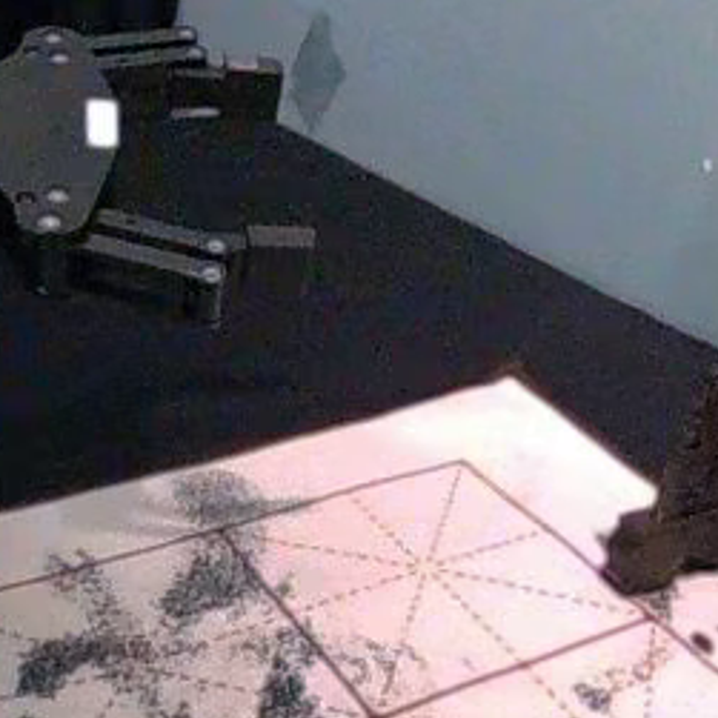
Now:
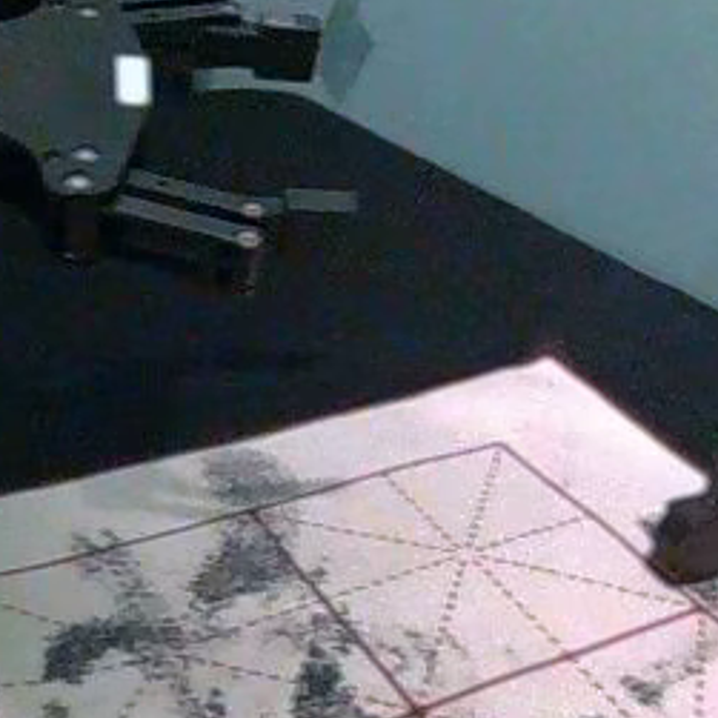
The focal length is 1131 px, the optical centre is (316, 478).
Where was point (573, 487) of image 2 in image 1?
[531, 503]
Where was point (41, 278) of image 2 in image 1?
[19, 306]
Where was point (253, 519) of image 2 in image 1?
[221, 537]
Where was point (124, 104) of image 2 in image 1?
[94, 146]
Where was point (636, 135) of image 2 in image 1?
[595, 162]
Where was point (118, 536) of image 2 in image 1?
[90, 555]
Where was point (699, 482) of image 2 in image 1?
[651, 496]
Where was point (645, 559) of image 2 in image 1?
[598, 570]
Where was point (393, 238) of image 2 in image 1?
[362, 263]
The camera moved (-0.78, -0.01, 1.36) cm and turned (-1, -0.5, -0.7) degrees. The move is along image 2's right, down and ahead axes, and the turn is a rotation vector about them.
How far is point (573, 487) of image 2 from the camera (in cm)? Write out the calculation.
Same point in image 1: (531, 503)
Lens distortion: small
Without the rotation = (531, 503) rotated by (1, 0.5, 0.7) degrees = (541, 486)
Disparity in x = 541 − 573 = -32 px
Pixels from centre = 541 − 316 = 225 px
Depth = (focal length × move right − pixels from centre × move ahead) ÷ disparity = (1131 × (-0.78) − 225 × 1.36) ÷ (-32) = (-882.18 − 306) ÷ (-32) = -1188.18 ÷ (-32) = 37.1 cm
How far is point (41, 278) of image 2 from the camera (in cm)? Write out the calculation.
Same point in image 1: (19, 306)
Lens distortion: small
Without the rotation = (19, 306) rotated by (1, 0.5, 0.7) degrees = (31, 283)
Disparity in x = 31 − 41 = -10 px
Pixels from centre = 31 − 316 = -285 px
Depth = (focal length × move right − pixels from centre × move ahead) ÷ disparity = (1131 × (-0.78) − (-285) × 1.36) ÷ (-10) = (-882.18 − (-387.6)) ÷ (-10) = -494.58 ÷ (-10) = 49.5 cm
